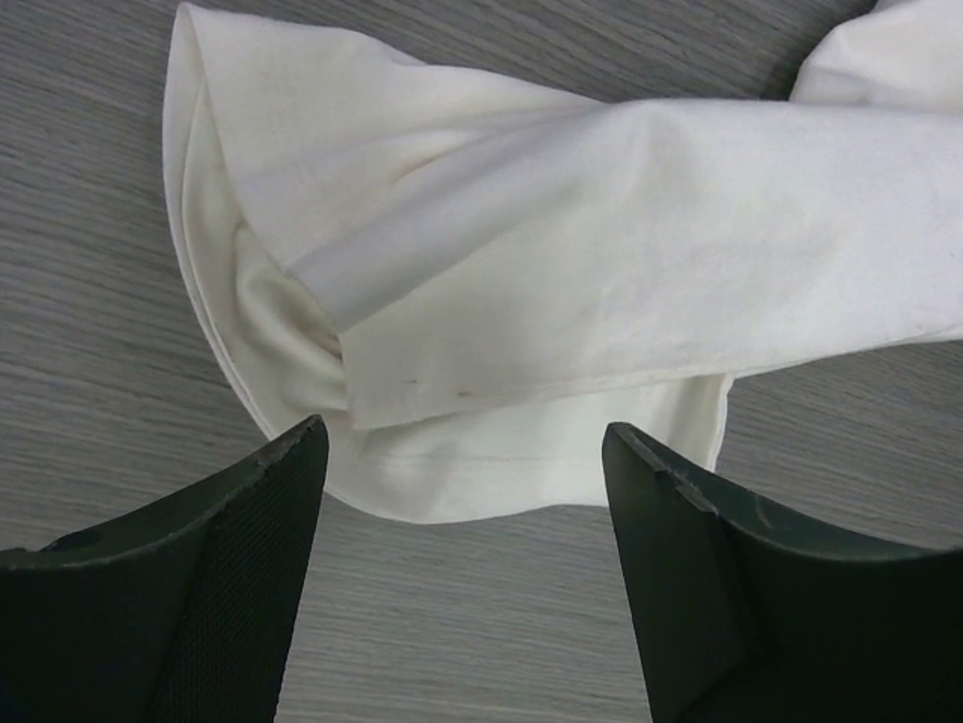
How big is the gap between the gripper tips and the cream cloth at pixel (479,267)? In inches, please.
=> Approximately 2.0 inches.
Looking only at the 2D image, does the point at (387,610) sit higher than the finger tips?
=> No.
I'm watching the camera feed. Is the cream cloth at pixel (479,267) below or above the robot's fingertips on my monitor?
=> Above.
